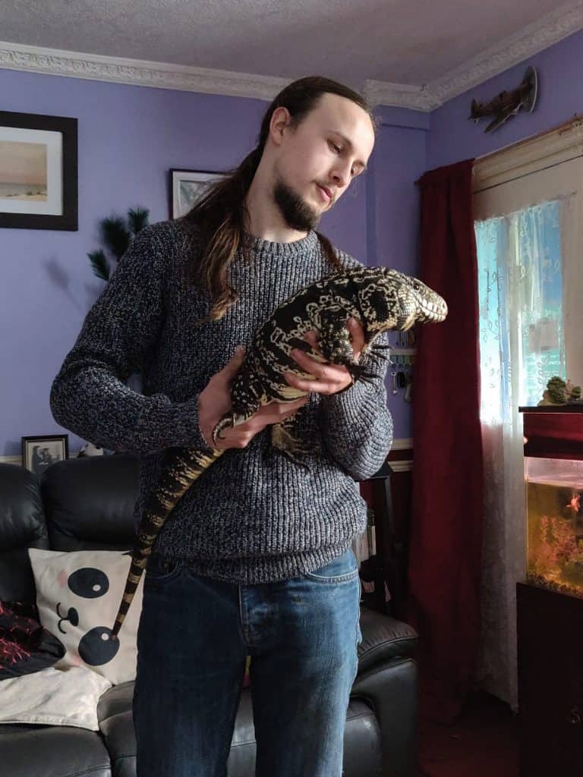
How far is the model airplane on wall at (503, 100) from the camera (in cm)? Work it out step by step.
Edge pixels: (469, 119), (539, 78)
Real span ≈ 34.5 cm
Span in the image = √((539 − 469)² + (119 − 78)²) = 81 px
Focal length ≈ 760 px
Distance = focal length × real span / span in the image = 760 × 34.5 / 81 = 323.7 cm
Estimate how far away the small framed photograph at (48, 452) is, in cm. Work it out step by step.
Edge pixels: (21, 453), (68, 453)
Real span ≈ 20.3 cm
Span in the image = 68 − 21 = 47 px
Distance = focal length × real span / span in the image = 760 × 20.3 / 47 = 328.3 cm
